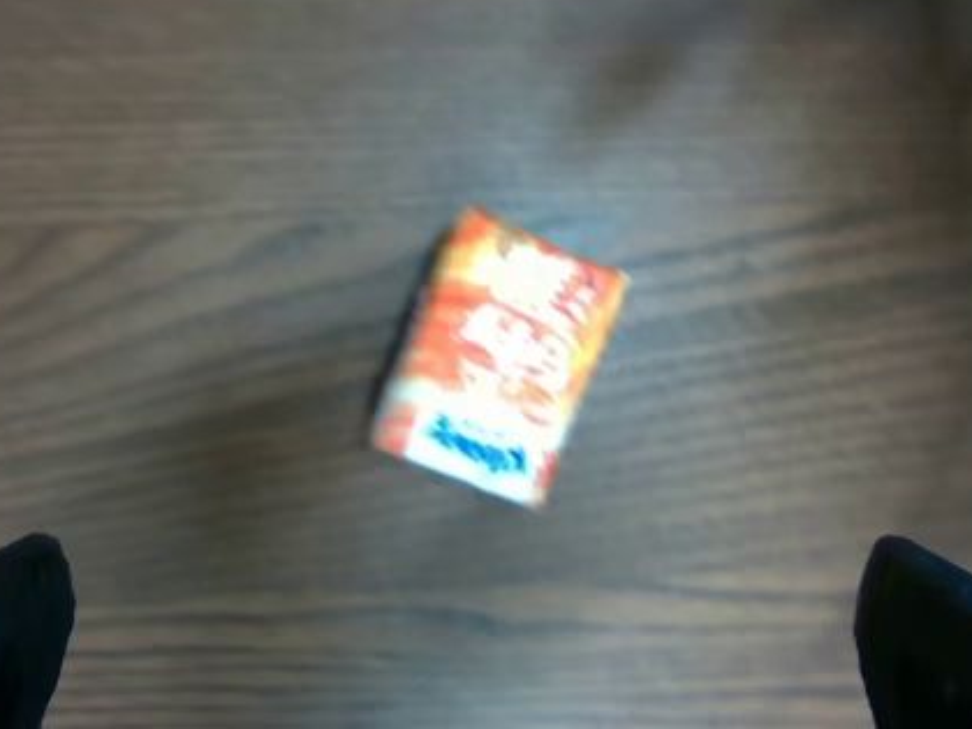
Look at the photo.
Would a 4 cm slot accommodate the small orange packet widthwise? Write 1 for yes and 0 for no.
0
